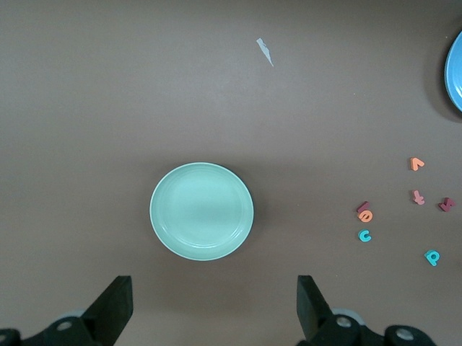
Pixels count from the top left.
Relative to my fingers, the green plate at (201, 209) is on my left.
The forward distance from the fingertips along the gripper's axis to the green plate is 385 mm.
